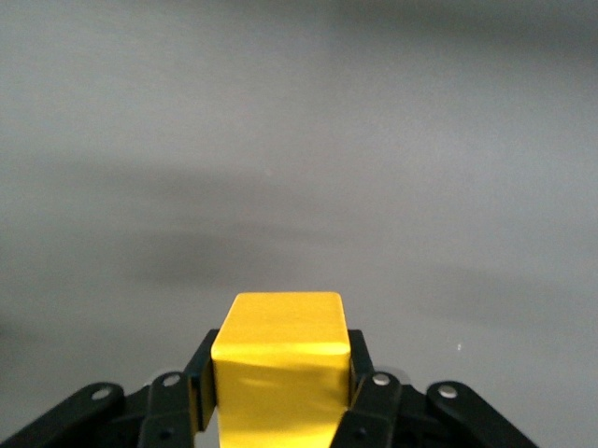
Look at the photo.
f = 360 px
range to the block at (280, 359) = 12.6 cm.
range to the surface at (478, 198) = 36.9 cm.
range to the surface at (447, 79) = 33.8 cm.
range to the surface at (437, 137) = 35.3 cm.
range to the surface at (182, 385) = 11.4 cm.
range to the surface at (238, 60) = 33.9 cm.
